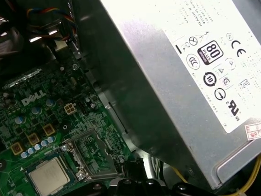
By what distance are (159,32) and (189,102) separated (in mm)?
35

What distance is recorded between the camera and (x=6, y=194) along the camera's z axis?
183mm

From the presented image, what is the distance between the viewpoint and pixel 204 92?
84 millimetres

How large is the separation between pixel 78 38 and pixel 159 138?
5.08 inches

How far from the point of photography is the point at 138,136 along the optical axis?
172 mm

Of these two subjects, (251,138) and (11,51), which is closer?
(251,138)

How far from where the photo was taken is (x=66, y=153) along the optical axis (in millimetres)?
199

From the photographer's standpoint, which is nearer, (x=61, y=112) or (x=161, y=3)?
(x=161, y=3)

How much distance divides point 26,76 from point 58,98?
0.044 m

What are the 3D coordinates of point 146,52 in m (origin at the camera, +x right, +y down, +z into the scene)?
(0.007, -0.021, 0.081)

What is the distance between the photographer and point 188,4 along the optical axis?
0.088m

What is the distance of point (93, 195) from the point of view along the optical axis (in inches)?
3.64

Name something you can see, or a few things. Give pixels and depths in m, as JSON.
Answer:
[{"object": "grey power supply box", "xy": [184, 76], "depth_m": 0.083}, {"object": "cpu", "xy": [49, 176], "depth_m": 0.189}]

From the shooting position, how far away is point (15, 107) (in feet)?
0.643

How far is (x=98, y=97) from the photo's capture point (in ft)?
0.709

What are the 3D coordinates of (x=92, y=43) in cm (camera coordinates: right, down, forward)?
(-2.9, -4.2, 13.8)

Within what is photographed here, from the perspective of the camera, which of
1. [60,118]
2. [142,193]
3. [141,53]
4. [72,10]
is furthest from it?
[60,118]

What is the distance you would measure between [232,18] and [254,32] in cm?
1.4
